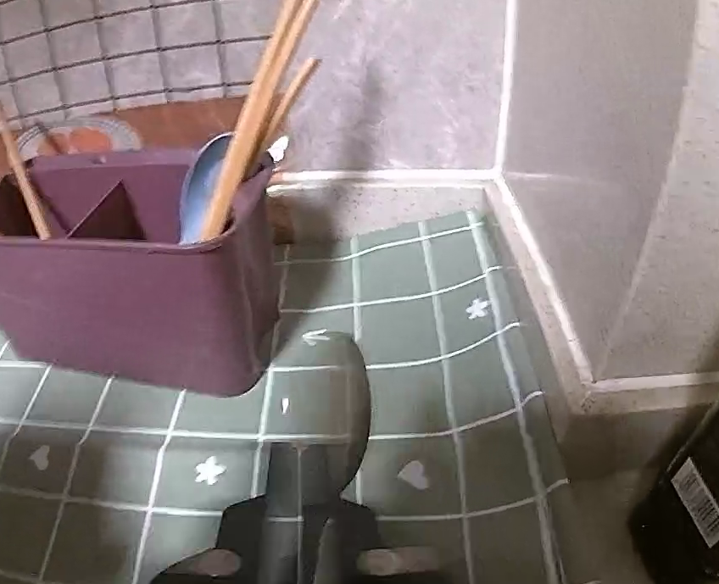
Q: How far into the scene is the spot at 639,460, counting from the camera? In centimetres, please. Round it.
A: 23 cm
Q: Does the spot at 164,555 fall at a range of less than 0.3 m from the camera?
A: yes
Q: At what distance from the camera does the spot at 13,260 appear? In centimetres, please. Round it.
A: 23 cm
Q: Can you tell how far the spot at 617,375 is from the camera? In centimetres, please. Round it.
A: 21 cm
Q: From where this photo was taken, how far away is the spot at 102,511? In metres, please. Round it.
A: 0.22 m
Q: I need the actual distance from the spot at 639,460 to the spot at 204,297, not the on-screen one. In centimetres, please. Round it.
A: 23 cm
